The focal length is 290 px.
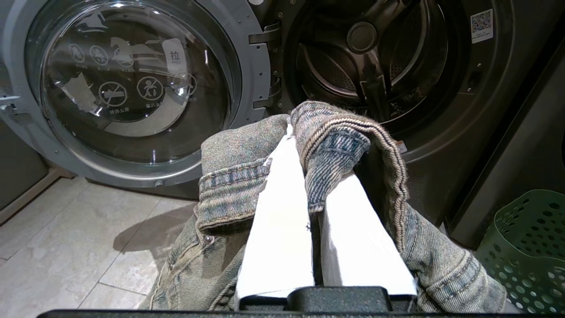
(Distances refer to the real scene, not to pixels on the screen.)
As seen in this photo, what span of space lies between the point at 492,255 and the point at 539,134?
31.3 cm

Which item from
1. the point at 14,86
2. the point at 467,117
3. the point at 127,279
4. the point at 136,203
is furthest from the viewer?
the point at 136,203

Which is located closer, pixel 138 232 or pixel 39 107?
pixel 39 107

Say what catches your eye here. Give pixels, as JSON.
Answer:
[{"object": "denim jeans", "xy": [229, 186]}]

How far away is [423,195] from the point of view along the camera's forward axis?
89.5cm

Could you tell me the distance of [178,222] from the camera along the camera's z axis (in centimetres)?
106.9

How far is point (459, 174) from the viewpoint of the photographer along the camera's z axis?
2.718ft

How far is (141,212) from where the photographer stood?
111.4cm

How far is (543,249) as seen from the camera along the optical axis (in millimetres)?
815

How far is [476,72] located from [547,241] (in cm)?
53.8

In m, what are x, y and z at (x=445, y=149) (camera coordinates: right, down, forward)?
(0.448, -0.032, 0.779)

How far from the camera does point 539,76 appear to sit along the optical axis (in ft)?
2.108

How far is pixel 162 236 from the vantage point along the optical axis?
1025 millimetres

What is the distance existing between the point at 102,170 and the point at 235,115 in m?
0.324

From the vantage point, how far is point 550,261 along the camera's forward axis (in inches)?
22.61

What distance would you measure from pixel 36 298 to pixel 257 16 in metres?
1.036

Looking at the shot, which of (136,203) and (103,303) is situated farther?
(136,203)

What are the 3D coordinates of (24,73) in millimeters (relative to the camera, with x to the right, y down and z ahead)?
(-473, -161, 531)
